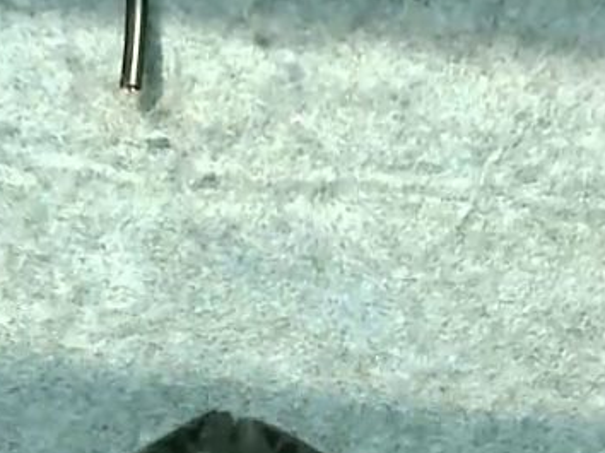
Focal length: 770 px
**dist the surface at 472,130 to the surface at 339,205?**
Roughly 3.7 cm.

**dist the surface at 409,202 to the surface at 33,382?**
Roughly 10.3 cm.

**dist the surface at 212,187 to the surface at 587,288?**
Roughly 9.5 cm.

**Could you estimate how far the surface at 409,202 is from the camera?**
Roughly 19.0 cm.

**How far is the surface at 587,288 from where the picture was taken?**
Roughly 19.0 cm.

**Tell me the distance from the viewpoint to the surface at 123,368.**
Roughly 18.9 cm.

